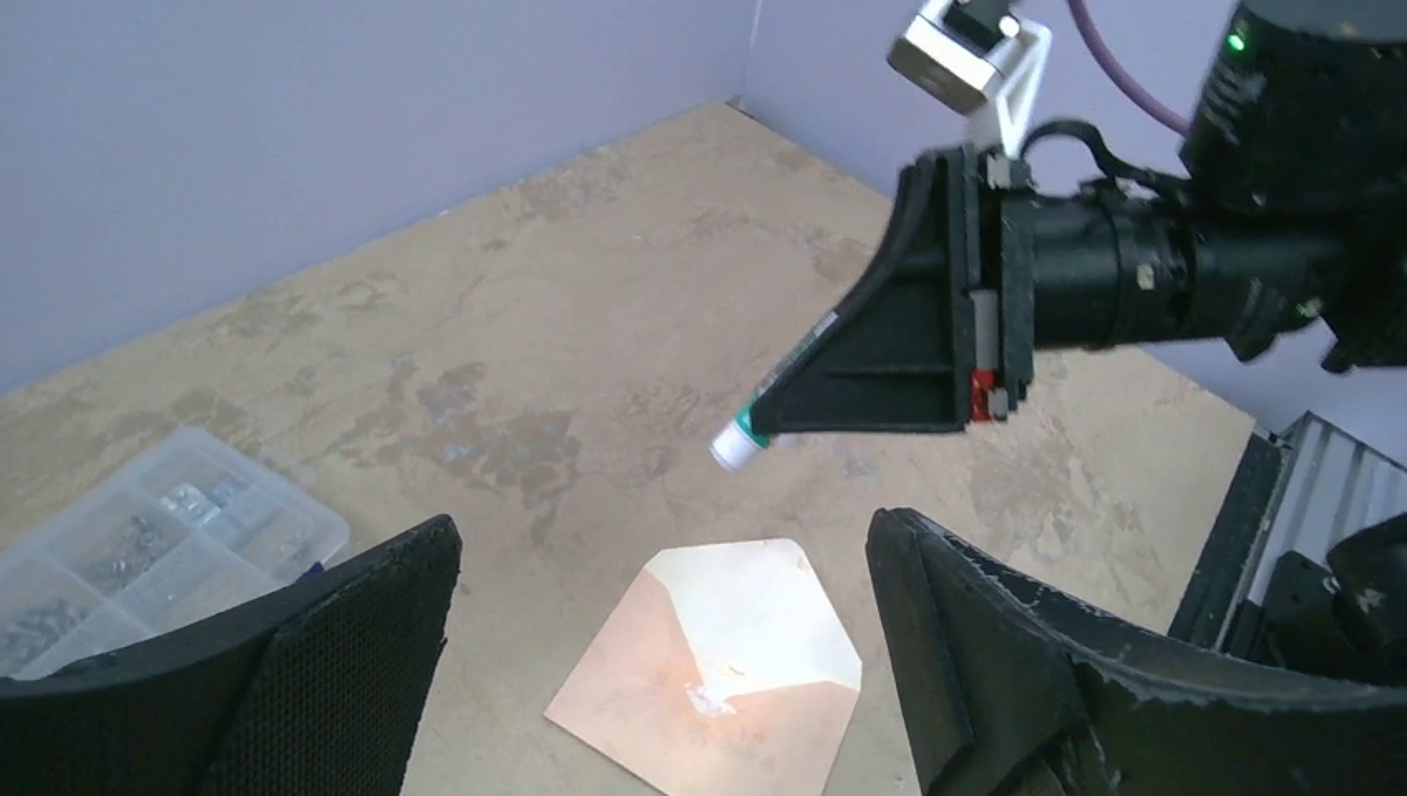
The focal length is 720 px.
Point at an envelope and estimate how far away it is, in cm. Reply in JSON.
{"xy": [710, 692], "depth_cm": 43.3}
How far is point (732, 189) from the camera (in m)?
0.788
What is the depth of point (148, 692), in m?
0.060
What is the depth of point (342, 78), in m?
0.547
